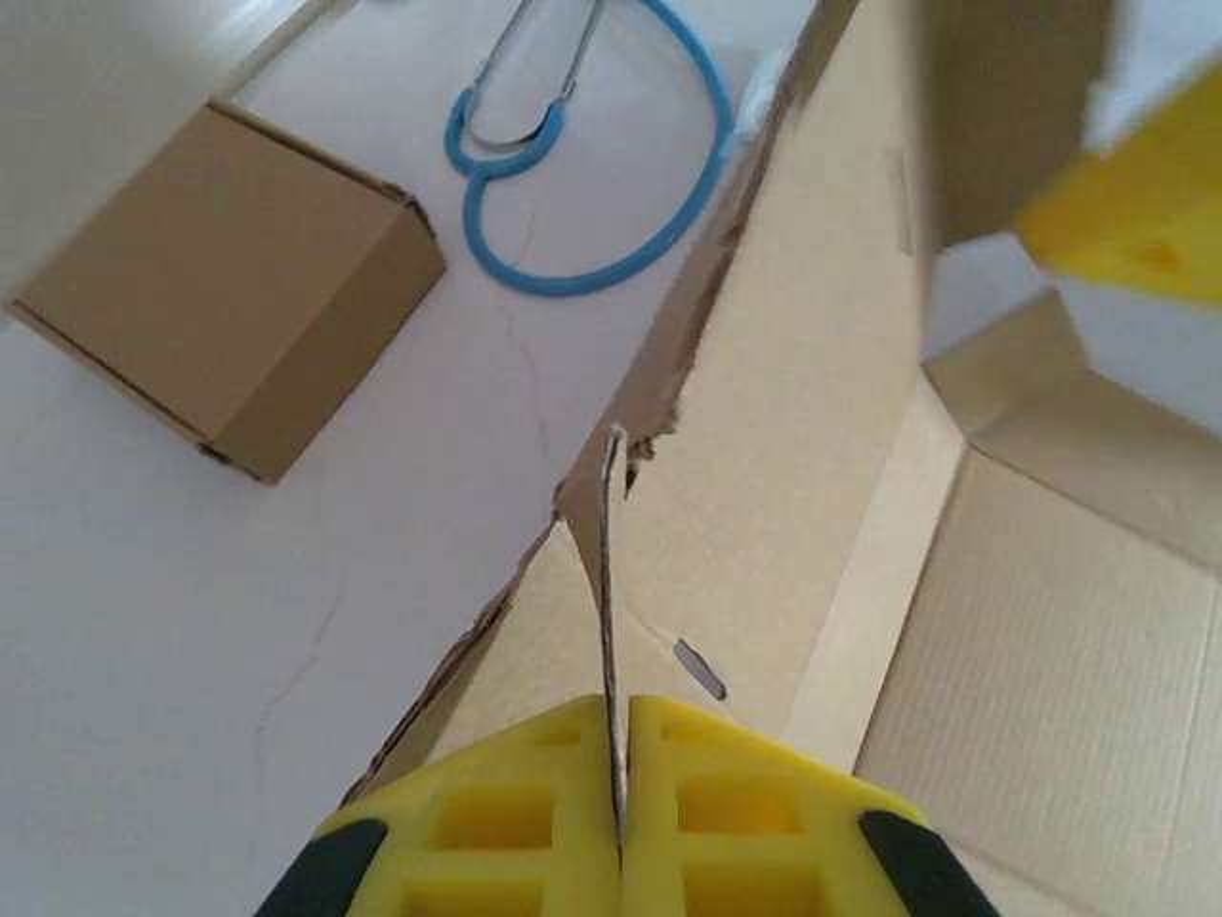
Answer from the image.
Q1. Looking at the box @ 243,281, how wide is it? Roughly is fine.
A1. 161 mm

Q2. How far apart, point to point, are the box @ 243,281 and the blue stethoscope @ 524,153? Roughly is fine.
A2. 169 mm

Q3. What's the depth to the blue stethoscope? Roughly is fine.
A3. 428 mm

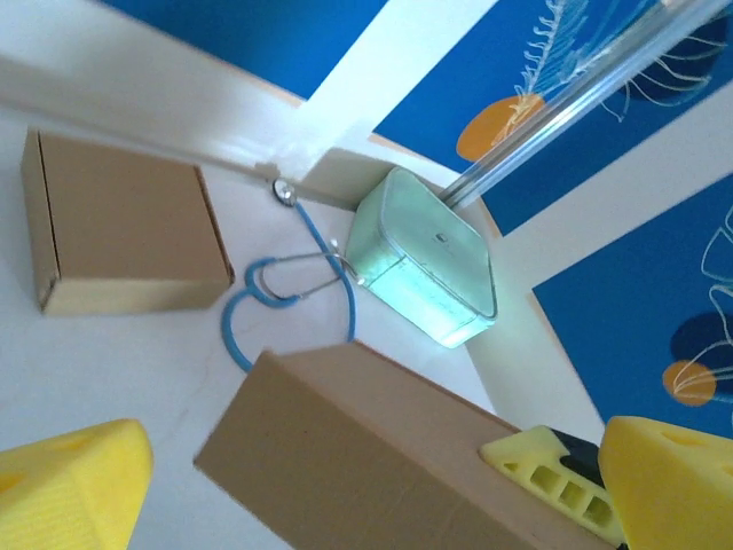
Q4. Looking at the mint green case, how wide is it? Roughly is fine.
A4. 287 mm

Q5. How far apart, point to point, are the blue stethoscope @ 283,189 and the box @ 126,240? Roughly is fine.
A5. 292 mm

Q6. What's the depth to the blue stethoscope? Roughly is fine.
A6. 651 mm

